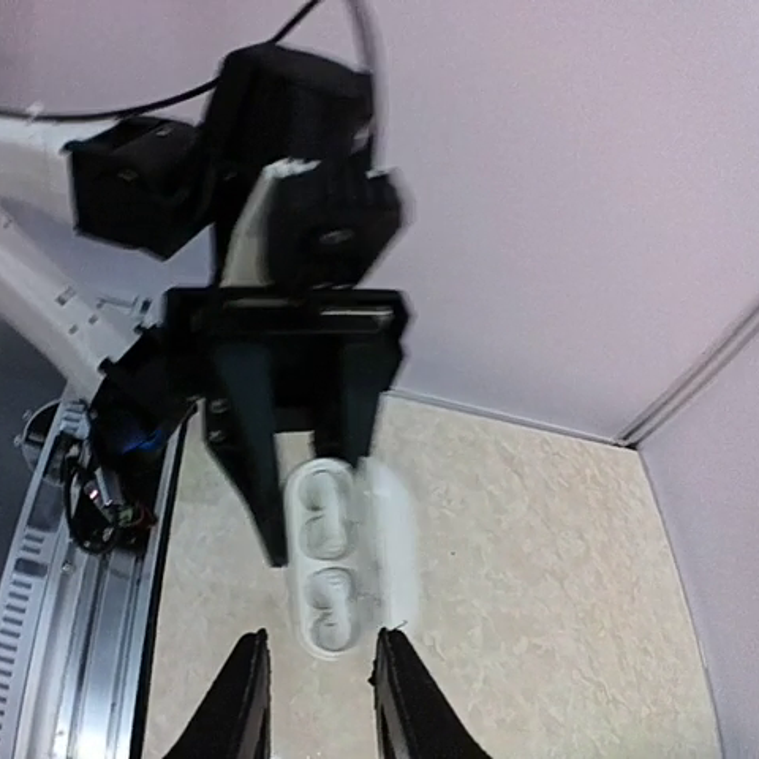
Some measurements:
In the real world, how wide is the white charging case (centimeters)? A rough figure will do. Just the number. 4
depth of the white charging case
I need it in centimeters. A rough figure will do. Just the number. 16
